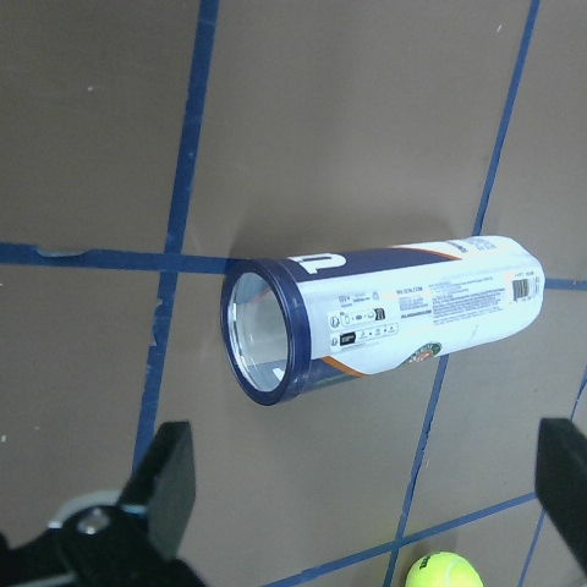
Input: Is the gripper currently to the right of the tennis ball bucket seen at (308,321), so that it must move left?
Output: yes
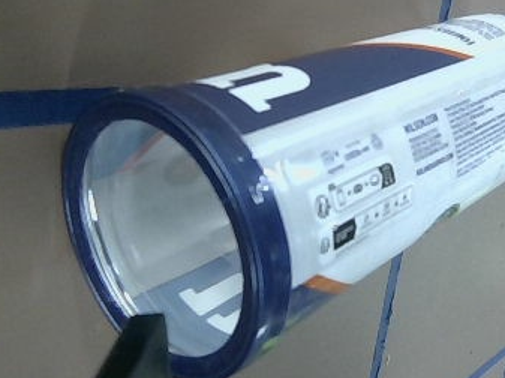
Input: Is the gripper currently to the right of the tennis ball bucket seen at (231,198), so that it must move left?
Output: yes
